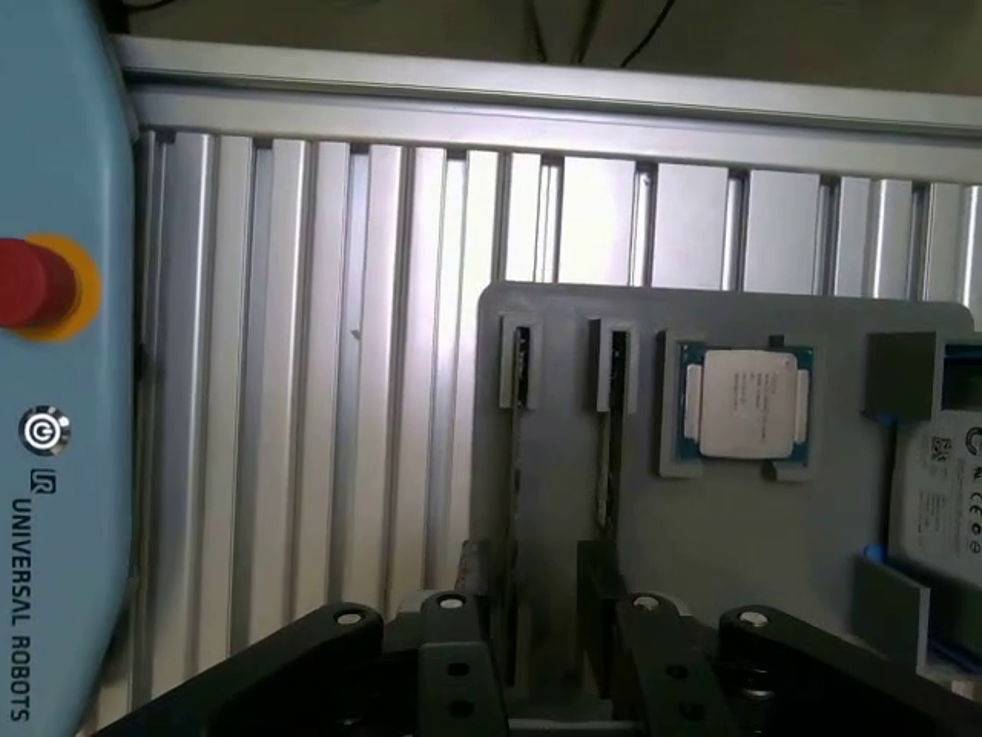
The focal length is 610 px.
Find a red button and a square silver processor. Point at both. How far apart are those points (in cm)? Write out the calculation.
Red button: pixel (39, 287), depth ≈ 19.0 cm
Square silver processor: pixel (744, 395), depth ≈ 23.4 cm
Difference in the image plane ≈ 24.6 cm
Depth difference = 23.4 − 19.0 = 4.4 cm
Straight-line distance = √(difference in the image plane² + depth difference²) = √(24.6² + 4.4²) = 25.0 cm
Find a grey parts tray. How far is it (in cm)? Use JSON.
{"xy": [724, 538], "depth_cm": 24.8}
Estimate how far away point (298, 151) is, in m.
0.251
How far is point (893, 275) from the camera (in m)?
0.258
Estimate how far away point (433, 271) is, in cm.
25.4
